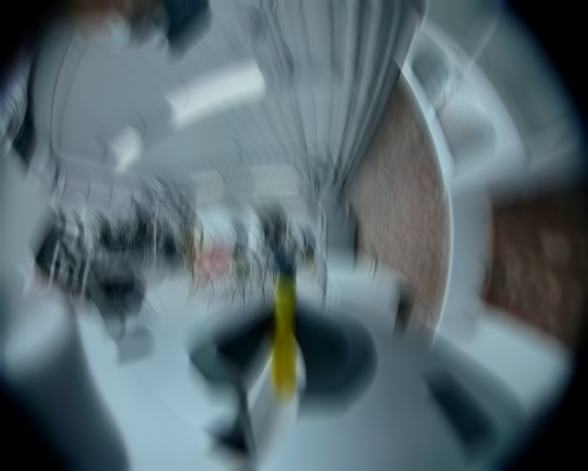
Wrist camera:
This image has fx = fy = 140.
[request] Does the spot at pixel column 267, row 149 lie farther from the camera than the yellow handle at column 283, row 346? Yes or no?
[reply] yes
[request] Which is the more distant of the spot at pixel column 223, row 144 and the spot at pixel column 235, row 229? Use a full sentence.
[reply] From the camera's viewpoint, the farther of the spot at pixel column 223, row 144 and the spot at pixel column 235, row 229 is the spot at pixel column 235, row 229.
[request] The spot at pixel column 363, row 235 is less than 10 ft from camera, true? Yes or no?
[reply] yes
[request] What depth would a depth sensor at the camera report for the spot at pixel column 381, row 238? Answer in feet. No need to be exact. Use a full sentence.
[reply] The depth of the spot at pixel column 381, row 238 is 5 ft.
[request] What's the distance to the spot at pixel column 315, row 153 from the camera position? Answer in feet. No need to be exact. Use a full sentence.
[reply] From the viewpoint of this photo, the spot at pixel column 315, row 153 is 9 ft away.
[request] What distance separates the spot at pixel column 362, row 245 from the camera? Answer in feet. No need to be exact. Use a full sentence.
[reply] The photo places the spot at pixel column 362, row 245 at a depth of 7 ft.
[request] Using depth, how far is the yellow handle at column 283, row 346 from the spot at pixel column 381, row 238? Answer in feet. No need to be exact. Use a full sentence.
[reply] The 3D distance between the yellow handle at column 283, row 346 and the spot at pixel column 381, row 238 comes to 5 ft.
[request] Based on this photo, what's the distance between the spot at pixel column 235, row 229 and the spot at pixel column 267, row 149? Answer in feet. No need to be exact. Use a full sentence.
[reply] The Euclidean distance from the spot at pixel column 235, row 229 to the spot at pixel column 267, row 149 measures 9 ft.
